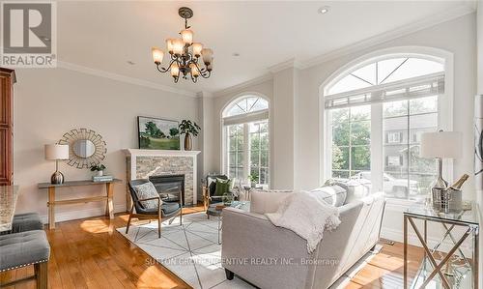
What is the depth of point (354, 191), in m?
2.633
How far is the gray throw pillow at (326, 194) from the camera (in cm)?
232.4
